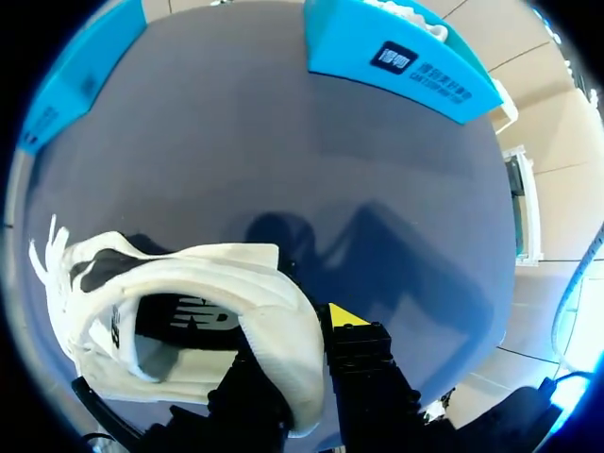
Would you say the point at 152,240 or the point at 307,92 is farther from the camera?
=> point at 307,92
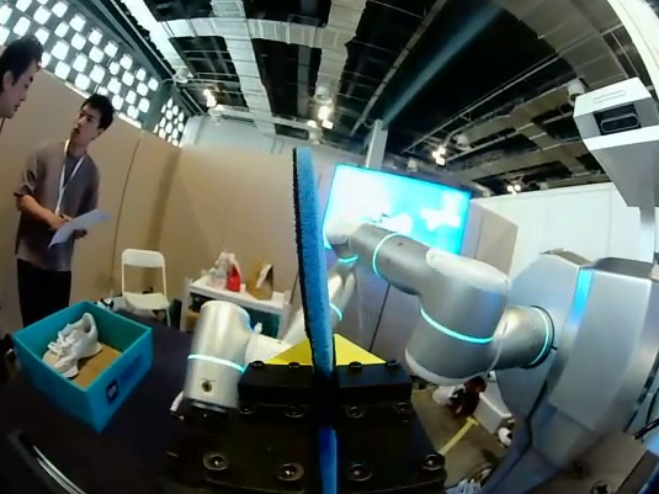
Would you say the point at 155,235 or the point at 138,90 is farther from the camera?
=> point at 138,90
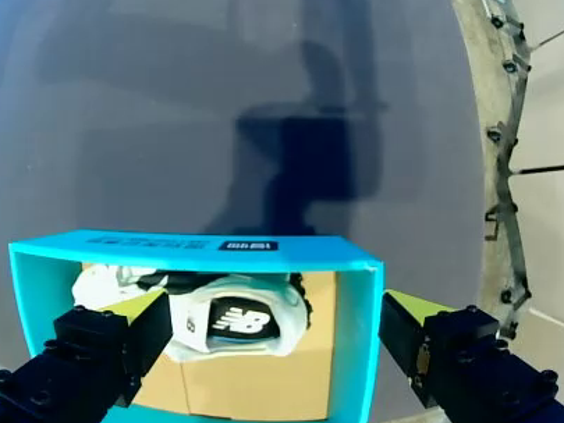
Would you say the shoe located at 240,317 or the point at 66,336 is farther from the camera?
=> shoe located at 240,317
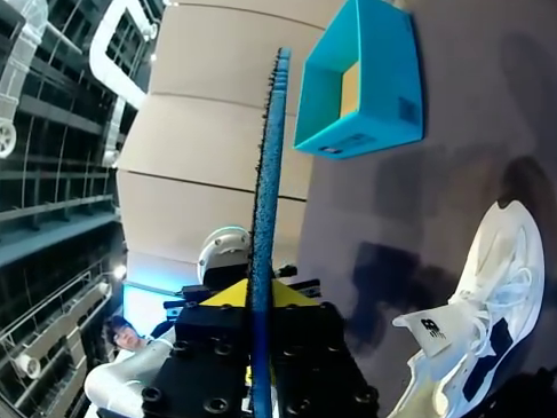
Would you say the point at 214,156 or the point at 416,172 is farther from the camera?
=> point at 214,156
